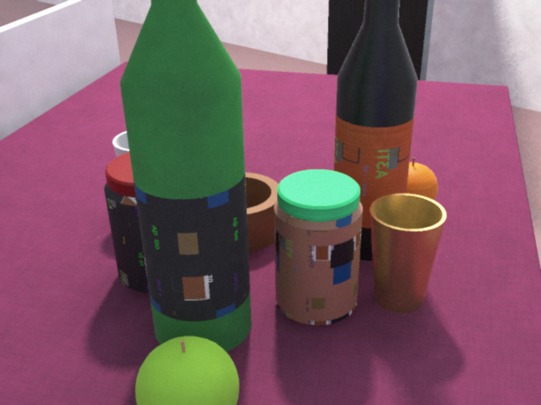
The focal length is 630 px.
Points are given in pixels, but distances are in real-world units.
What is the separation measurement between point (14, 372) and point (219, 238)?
0.21 meters

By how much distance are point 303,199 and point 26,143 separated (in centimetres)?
58.7

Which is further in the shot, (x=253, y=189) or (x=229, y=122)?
(x=253, y=189)

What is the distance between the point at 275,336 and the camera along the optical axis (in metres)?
0.56

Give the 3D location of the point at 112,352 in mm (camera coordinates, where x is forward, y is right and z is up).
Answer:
(543, -136, -130)

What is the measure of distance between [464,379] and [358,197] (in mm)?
171

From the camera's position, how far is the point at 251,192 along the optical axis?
732 mm

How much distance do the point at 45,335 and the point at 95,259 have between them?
12.1 cm

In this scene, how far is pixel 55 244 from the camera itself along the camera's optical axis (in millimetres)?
695

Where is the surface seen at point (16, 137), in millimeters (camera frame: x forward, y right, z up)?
(960, -389, 99)

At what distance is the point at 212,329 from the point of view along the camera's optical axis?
522 millimetres

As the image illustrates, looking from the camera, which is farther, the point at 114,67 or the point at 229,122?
the point at 114,67

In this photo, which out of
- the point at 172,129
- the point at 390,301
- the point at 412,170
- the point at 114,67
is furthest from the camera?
the point at 114,67

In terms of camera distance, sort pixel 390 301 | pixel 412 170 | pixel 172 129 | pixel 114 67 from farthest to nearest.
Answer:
pixel 114 67 → pixel 412 170 → pixel 390 301 → pixel 172 129

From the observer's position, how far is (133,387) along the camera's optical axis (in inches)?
19.92

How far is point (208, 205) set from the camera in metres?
0.47

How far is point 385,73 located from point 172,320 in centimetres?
28.5

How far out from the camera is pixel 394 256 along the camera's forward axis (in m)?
0.55

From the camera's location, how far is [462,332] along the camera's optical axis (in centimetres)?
55.7

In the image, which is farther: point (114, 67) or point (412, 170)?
point (114, 67)

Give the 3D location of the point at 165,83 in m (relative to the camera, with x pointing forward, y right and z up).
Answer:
(0.421, -0.071, 0.080)

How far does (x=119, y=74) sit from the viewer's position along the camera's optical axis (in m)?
1.23

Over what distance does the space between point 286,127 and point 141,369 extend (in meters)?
0.59
